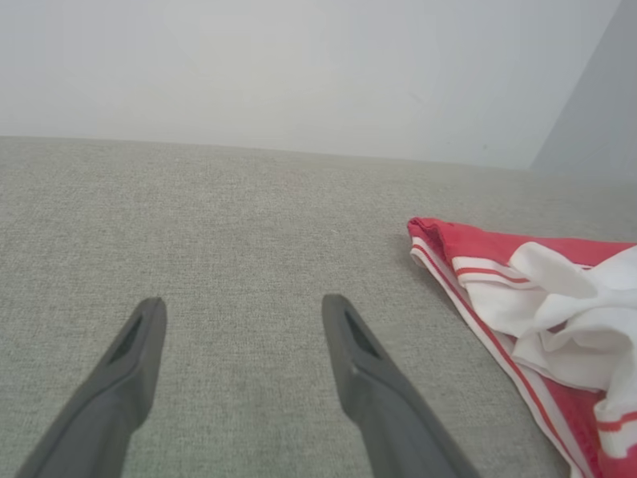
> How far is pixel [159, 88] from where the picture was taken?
19.9 in
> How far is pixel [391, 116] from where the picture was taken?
24.4 in
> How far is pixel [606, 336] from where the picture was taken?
7.2 in
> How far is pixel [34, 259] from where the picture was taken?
8.0 in
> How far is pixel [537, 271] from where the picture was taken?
8.7 in
